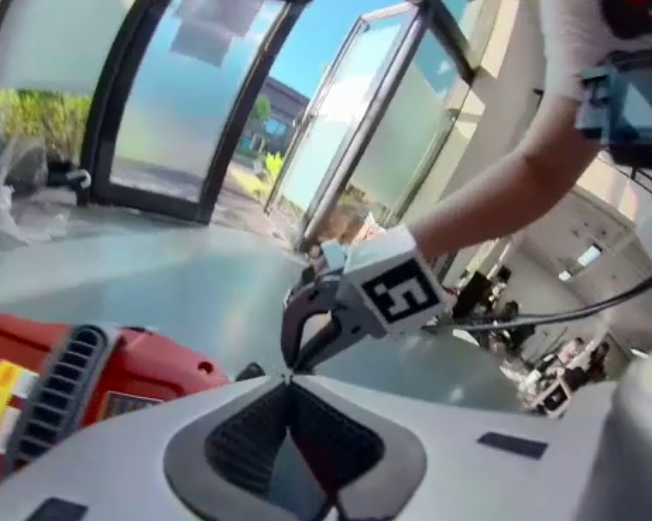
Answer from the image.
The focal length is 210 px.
What's the camera's distance to point column 422, row 163? Roughly is fine. Reply in plain English.
From the viewpoint of this photo, point column 422, row 163 is 2.1 m away.

Give the depth of point column 298, row 222 relative to the camera. Roughly is fine. Reply in plain English.
The distance between the lens and point column 298, row 222 is 1.8 m.

i need the depth for point column 194, row 158
Roughly is fine. Reply in plain English.
The z-distance from the camera to point column 194, row 158 is 1.0 m.

What's the spatial distance between point column 422, row 163 and point column 412, row 263? Roughly is fine. Reply in plain English.
The segment joining point column 422, row 163 and point column 412, row 263 has a length of 2.3 m.

Point column 412, row 263 or point column 339, row 233: which one is nearer the camera? Reply in plain English.
Of point column 339, row 233 and point column 412, row 263, the one nearer the lens is point column 412, row 263.

What is the depth value of point column 179, row 134? Roughly is fine. Reply in plain English.
Point column 179, row 134 has a depth from the camera of 0.9 m.

Give me the depth of point column 452, row 260. Roughly is fine. Reply in plain English.
From the viewpoint of this photo, point column 452, row 260 is 2.7 m away.

